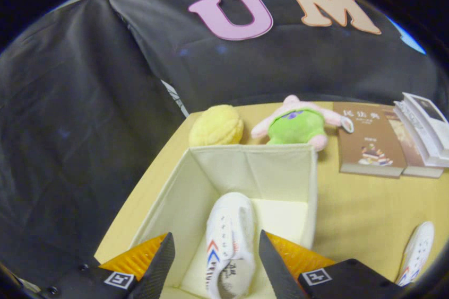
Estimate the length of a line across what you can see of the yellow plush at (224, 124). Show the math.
Real span ≈ 15.0 cm
Opposite edges: (191, 126), (244, 123)
Span in pixels = √((244 − 191)² + (126 − 123)²) = 53 px
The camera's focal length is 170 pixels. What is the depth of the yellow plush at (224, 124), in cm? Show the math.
Distance = focal length × real span / span in pixels = 170 × 15.0 / 53 = 48.1 cm
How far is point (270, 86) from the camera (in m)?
0.629
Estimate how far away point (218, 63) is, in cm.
60.6
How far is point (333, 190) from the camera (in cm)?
29.3
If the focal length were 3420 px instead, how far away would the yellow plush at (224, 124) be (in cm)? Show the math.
Distance = focal length × real span / span in pixels = 3420 × 15.0 / 53 = 967.9 cm
